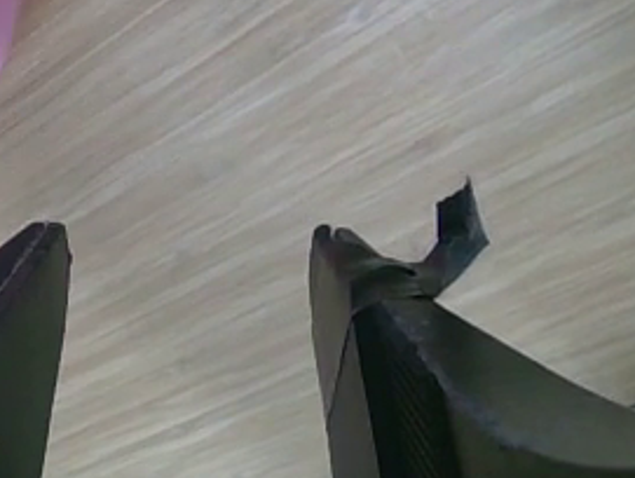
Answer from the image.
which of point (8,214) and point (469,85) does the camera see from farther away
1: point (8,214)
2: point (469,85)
1
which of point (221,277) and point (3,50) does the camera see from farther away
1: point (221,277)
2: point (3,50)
1
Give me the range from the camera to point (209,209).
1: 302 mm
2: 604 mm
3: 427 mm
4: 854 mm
1
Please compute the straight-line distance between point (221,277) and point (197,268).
9 mm
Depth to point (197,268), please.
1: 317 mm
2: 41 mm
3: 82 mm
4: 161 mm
1
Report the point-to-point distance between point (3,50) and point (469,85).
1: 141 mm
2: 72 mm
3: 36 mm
1
